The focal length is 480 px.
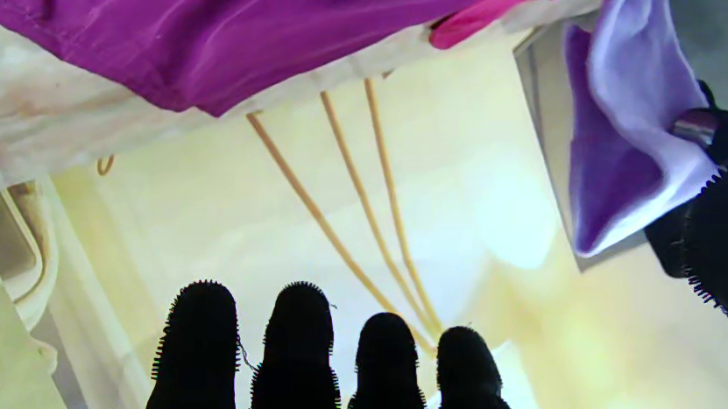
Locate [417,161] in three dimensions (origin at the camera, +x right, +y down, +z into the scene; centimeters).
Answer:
(7.7, -5.9, 67.7)

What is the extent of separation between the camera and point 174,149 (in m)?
0.579

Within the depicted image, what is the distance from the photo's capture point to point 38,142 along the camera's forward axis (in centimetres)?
39.9

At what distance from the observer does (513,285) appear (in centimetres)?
71.0

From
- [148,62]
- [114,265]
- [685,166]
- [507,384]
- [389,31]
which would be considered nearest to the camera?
[685,166]

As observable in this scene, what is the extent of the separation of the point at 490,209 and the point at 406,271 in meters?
0.163

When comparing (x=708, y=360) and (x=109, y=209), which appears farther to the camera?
(x=708, y=360)

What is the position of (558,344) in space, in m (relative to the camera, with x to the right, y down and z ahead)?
(0.306, 0.220, 0.718)

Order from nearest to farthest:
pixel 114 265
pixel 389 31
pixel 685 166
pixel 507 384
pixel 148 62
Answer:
1. pixel 685 166
2. pixel 148 62
3. pixel 389 31
4. pixel 114 265
5. pixel 507 384

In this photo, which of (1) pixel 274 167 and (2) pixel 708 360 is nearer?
(1) pixel 274 167

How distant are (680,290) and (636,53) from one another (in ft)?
2.661

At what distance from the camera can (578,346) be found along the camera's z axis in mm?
731

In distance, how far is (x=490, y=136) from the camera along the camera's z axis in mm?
711

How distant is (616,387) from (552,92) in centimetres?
48.8

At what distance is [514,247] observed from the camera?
2.358 ft

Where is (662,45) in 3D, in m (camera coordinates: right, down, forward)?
(0.129, -0.069, 0.204)

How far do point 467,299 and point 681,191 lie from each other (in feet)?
1.692

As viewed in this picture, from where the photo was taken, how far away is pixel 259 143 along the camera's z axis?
2.014 feet

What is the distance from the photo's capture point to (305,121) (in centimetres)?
63.3

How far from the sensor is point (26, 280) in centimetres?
50.4

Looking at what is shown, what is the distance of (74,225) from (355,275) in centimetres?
32.4

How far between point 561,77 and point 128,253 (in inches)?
25.95
